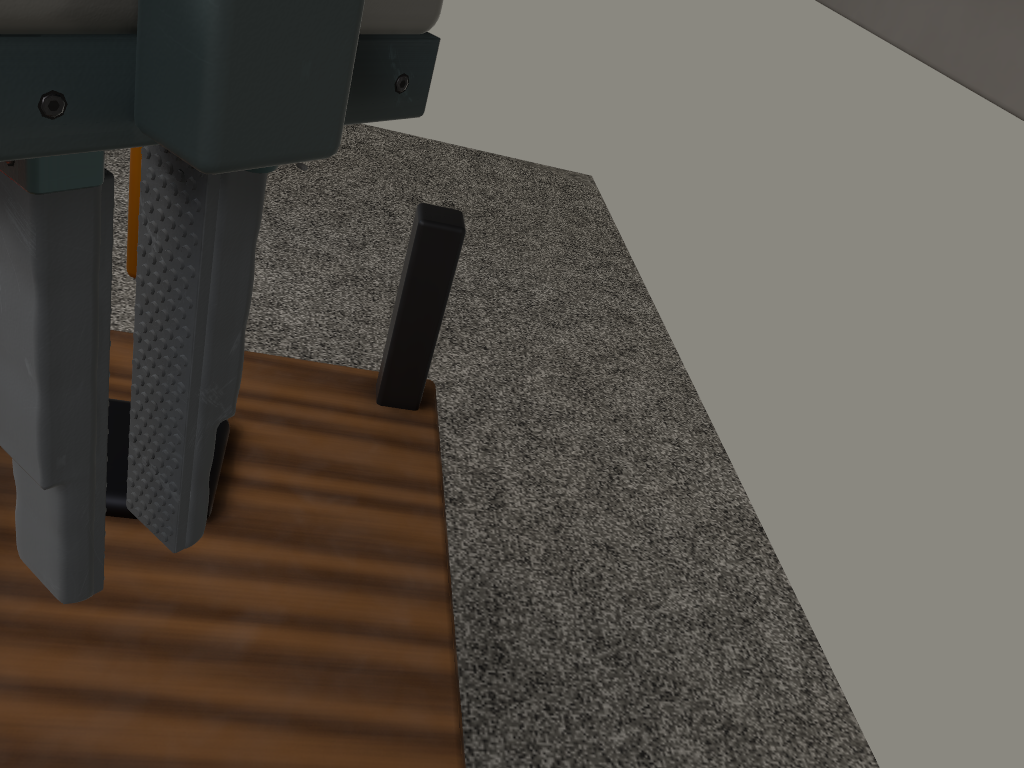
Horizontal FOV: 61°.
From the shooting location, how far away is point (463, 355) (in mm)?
2625

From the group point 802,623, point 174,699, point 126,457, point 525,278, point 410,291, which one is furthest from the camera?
point 525,278

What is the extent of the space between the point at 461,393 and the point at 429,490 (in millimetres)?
1556

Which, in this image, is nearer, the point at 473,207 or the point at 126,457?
the point at 126,457

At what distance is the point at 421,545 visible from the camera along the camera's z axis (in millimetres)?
841

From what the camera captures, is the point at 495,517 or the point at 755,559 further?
the point at 755,559

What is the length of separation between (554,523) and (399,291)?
1271 millimetres

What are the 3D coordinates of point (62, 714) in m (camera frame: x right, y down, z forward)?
(-0.315, 0.232, 0.614)

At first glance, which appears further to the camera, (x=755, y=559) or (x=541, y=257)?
(x=541, y=257)

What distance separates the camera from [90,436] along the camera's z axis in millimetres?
200

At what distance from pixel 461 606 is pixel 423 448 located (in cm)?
95.3

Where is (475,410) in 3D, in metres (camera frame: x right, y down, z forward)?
(-0.101, 0.073, 2.413)

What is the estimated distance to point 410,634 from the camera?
0.752 metres

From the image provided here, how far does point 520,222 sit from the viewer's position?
3.563 meters

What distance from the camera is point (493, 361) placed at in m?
2.644

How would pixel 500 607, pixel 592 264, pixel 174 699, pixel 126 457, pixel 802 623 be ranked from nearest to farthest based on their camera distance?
pixel 174 699, pixel 126 457, pixel 500 607, pixel 802 623, pixel 592 264

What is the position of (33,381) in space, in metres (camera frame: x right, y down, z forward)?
(-0.101, -0.001, 0.184)

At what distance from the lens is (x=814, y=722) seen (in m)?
1.833

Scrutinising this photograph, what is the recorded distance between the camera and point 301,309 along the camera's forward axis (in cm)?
258.9

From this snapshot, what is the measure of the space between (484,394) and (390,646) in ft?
5.782

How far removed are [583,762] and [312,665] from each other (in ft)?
3.479

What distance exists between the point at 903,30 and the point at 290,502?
4.632 feet

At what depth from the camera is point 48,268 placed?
16.9 cm
